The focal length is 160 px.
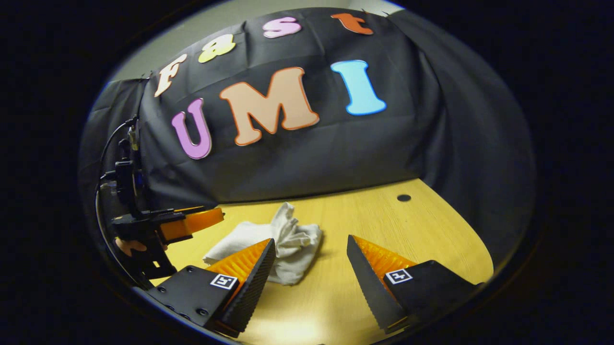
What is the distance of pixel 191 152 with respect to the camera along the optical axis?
536mm

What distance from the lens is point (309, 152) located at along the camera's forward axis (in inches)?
22.22

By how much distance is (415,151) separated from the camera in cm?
52.2

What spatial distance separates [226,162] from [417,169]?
825mm

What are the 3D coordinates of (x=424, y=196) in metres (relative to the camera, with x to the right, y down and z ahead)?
(0.464, 0.088, 0.480)

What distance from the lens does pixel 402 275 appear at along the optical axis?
0.061 m

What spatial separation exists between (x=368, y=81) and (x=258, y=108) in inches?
17.06

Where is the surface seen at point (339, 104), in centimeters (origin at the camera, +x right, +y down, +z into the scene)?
(11.7, -29.9, 49.7)

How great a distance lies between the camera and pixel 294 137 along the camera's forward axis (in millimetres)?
545

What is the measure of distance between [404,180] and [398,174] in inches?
3.07

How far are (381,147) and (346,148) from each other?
0.454ft

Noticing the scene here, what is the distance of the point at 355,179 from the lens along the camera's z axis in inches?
23.73

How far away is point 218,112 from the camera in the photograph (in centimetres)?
48.5

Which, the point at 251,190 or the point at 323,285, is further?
the point at 251,190

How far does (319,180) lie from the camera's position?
615 mm

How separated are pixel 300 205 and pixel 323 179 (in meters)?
0.154

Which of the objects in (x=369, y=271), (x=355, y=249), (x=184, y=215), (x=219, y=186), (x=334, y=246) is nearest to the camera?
(x=369, y=271)

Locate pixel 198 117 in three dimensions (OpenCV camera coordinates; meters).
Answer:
(-0.450, -0.278, 0.472)

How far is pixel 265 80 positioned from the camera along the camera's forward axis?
45.3cm

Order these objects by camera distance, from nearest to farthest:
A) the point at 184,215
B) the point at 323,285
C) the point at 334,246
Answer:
the point at 184,215 < the point at 323,285 < the point at 334,246

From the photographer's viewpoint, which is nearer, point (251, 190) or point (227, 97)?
point (227, 97)

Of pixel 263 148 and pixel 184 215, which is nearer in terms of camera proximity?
pixel 184 215

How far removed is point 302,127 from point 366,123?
23.7 cm
